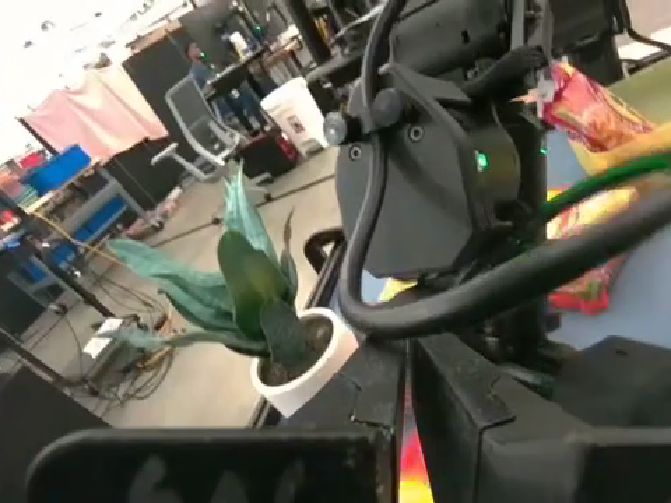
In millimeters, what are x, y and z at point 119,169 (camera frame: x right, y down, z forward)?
(-2209, -838, 4788)

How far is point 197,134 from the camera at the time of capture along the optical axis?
382.7 cm

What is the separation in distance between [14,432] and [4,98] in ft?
12.230

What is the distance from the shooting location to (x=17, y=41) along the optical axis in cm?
451.0

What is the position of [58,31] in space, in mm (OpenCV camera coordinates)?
(-2752, -2189, 4671)

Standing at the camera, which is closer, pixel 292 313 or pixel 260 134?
pixel 292 313

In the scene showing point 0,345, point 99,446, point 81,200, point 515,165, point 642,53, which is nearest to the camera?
point 99,446

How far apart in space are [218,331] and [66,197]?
490.7 cm

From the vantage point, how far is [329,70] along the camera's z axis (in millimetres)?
1119

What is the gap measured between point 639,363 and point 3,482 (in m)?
2.508

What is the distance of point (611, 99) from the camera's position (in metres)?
0.402

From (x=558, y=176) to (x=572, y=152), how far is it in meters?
0.046

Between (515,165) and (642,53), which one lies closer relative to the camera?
(515,165)

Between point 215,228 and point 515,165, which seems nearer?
point 515,165

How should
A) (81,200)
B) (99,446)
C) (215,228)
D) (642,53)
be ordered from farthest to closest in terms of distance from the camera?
1. (81,200)
2. (215,228)
3. (642,53)
4. (99,446)

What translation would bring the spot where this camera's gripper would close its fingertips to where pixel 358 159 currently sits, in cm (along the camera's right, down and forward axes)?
(-0.8, -5.5, 6.6)

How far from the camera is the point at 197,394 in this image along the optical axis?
2233 millimetres

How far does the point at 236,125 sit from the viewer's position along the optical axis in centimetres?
449.5

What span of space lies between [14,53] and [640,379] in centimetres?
570.6

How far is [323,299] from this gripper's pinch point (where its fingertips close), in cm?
47.8

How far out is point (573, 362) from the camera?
7.91 inches

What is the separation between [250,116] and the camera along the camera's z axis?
445.4 cm

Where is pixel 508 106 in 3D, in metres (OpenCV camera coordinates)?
(0.074, -0.062, 0.190)

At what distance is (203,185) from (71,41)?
1876 millimetres

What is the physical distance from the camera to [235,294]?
1.067 feet

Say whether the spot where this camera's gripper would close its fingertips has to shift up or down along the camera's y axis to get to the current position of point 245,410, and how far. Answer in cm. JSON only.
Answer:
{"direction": "down", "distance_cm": 65.1}

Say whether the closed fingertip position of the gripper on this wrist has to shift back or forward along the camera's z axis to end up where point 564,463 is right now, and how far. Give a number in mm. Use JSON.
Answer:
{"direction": "back", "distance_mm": 72}
